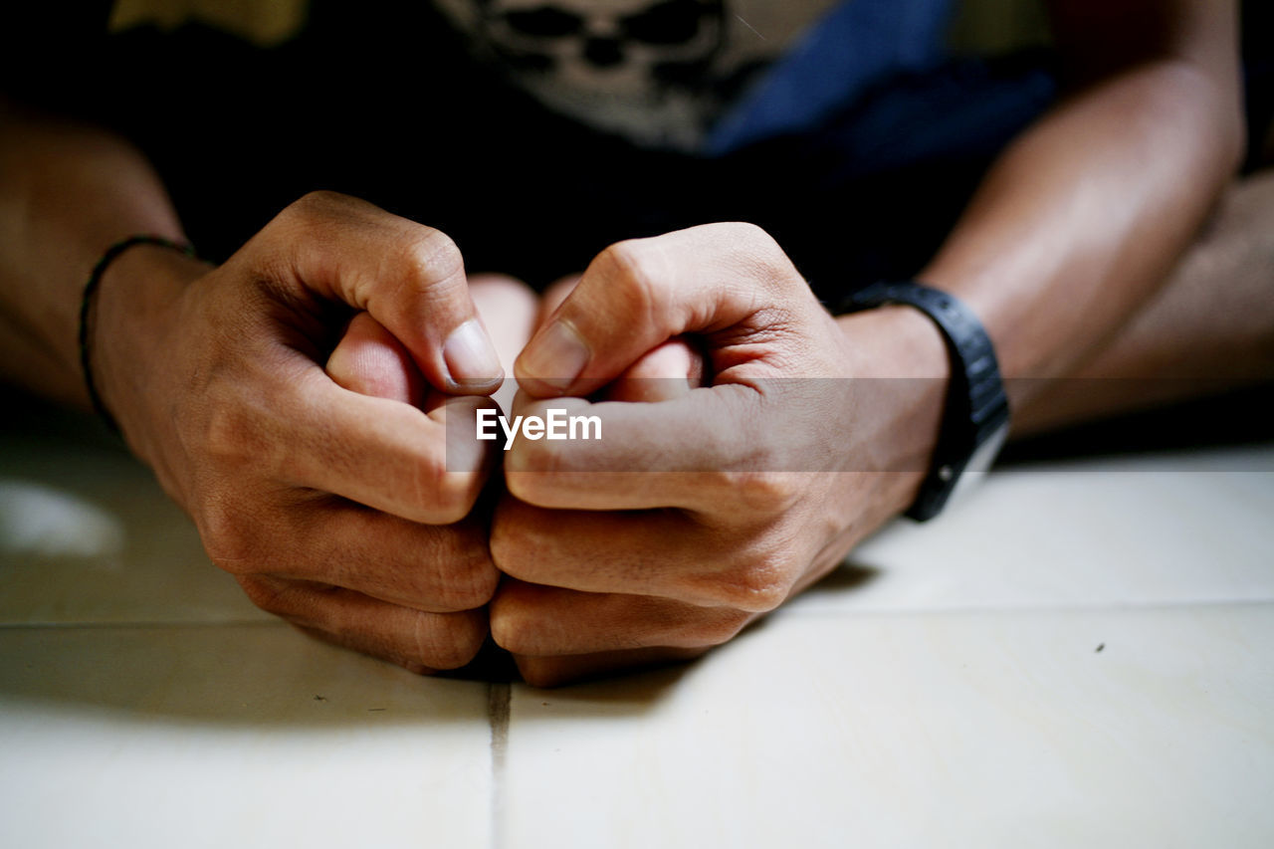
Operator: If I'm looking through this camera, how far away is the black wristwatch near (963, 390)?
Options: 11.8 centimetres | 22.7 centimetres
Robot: 22.7 centimetres
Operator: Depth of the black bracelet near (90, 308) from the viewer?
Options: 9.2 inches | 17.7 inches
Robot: 9.2 inches
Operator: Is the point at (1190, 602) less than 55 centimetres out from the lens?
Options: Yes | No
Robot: Yes
